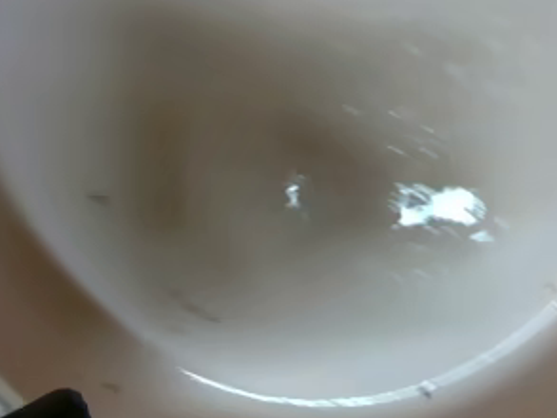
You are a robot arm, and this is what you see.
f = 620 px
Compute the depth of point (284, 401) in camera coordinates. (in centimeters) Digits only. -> 16
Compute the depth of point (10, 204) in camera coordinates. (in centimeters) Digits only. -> 14
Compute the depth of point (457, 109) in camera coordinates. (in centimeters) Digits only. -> 15
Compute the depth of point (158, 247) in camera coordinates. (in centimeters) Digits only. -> 15
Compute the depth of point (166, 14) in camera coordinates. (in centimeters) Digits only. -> 13
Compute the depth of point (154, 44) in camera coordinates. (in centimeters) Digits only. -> 14
